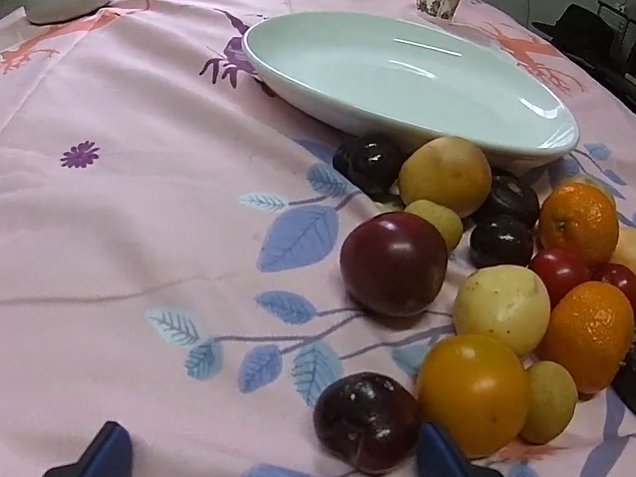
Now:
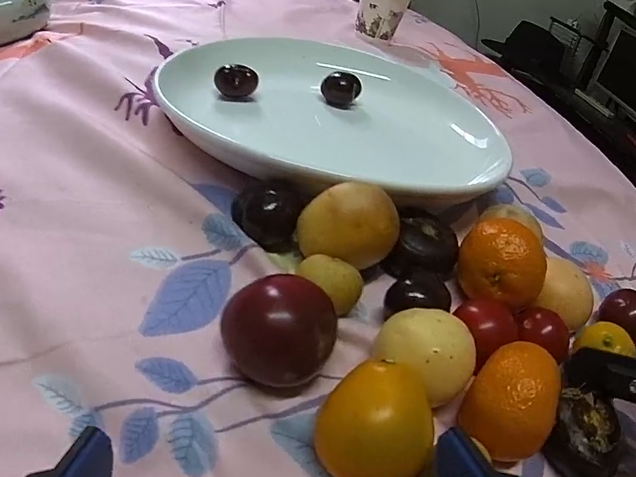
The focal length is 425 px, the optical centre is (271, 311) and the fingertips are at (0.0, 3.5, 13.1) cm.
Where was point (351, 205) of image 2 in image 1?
[450, 157]
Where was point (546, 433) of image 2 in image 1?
[618, 367]
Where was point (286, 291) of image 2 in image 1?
[403, 226]
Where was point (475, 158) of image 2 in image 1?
[548, 126]
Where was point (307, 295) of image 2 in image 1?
[423, 230]
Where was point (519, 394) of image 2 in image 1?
[597, 327]
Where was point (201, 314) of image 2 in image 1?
[314, 251]
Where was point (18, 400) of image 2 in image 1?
[129, 334]
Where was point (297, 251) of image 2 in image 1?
[397, 201]
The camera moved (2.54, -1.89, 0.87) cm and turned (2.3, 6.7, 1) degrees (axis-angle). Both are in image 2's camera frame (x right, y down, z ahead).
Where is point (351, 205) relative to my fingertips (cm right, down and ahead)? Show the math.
Match in image 1: (450, 157)
Lens distortion: too large to triangulate
Estimated depth ≈ 17.0 cm
Right of the camera ≈ 3.3 cm
Down from the camera ≈ -4.4 cm
Offset = (right, down, depth) − fingertips = (3.3, -4.4, 17.0) − (0.0, 3.5, 13.1) = (3.3, -7.9, 3.9) cm
Between the fingers? no
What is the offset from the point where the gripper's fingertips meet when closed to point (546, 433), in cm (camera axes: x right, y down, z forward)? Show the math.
Match in image 1: (618, 367)
Lens distortion: too large to triangulate
Estimated depth ≈ 12.3 cm
Right of the camera ≈ 9.7 cm
Down from the camera ≈ 4.3 cm
Offset = (right, down, depth) − fingertips = (9.7, 4.3, 12.3) − (0.0, 3.5, 13.1) = (9.7, 0.8, -0.8) cm
Between the fingers? no
